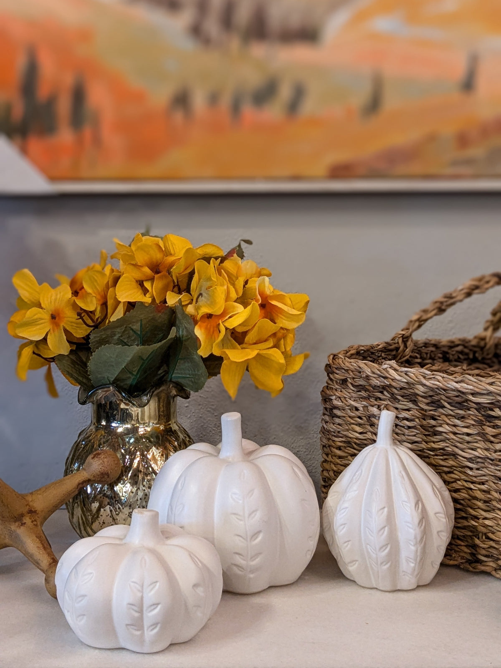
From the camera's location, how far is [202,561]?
1.91ft

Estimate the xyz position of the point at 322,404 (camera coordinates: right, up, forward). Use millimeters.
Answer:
(97, -97, 892)

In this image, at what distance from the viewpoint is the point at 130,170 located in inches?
37.7

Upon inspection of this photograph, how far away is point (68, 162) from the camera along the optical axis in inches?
37.3

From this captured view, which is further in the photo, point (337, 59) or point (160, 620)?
point (337, 59)

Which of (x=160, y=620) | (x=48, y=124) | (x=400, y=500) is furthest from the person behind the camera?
(x=48, y=124)

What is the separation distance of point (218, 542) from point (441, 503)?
0.75 ft

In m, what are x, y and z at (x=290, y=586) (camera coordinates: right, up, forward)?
(0.04, -0.27, 0.70)

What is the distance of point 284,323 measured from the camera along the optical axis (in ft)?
2.47

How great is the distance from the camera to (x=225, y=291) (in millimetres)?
713

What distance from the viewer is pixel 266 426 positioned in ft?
3.31

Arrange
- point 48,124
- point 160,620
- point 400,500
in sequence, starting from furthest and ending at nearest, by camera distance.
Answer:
1. point 48,124
2. point 400,500
3. point 160,620

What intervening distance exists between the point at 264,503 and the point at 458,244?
23.2 inches

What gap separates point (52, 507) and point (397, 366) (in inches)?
15.8

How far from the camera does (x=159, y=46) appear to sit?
0.94m

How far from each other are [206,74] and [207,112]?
2.1 inches

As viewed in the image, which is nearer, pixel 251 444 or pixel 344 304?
pixel 251 444

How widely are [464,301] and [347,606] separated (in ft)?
1.85

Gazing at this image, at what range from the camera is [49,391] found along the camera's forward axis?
2.99 feet

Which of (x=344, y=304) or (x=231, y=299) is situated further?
(x=344, y=304)

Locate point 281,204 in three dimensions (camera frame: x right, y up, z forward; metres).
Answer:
(0.05, 0.20, 1.00)

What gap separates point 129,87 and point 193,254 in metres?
0.36

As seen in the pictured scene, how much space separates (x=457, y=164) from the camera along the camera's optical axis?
38.9 inches
